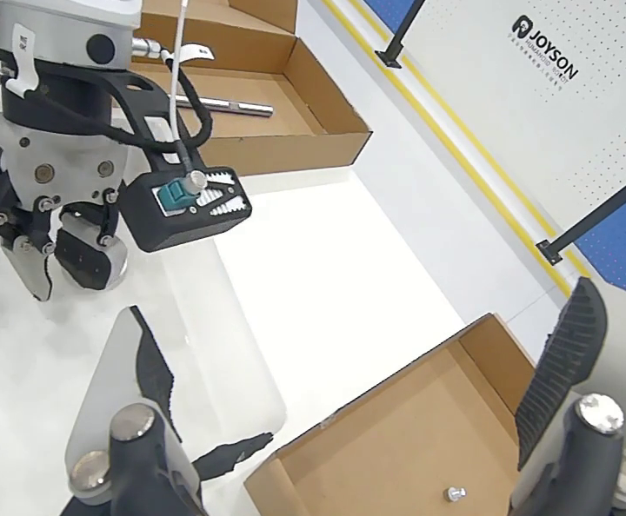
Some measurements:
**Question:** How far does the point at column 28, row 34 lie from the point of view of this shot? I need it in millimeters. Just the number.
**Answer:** 221

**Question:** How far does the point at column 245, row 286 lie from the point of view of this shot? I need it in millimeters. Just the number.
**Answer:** 429

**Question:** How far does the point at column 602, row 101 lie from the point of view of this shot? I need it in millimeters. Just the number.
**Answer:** 1489

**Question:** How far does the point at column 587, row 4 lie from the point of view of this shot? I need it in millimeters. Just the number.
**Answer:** 1429

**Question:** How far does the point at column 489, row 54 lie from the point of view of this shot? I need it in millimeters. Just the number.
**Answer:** 1767

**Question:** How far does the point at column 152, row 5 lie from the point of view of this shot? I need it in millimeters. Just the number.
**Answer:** 538

